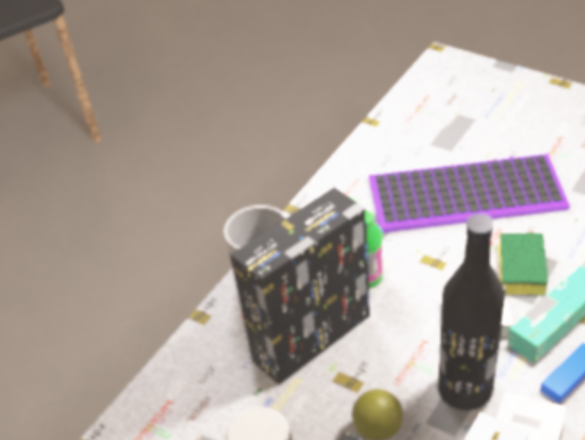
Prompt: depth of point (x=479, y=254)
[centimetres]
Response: Estimated at 100.1 cm.

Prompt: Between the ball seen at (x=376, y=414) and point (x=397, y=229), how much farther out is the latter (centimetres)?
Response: 31.3 cm farther.

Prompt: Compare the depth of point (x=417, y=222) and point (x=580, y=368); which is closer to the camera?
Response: Point (x=580, y=368).

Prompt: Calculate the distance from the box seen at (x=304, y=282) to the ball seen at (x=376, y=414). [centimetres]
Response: Around 18.7 cm, point to point.

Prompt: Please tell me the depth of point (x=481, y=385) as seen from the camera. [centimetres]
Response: It's 113.2 cm away.

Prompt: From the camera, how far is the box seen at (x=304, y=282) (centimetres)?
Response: Roughly 114.5 cm.

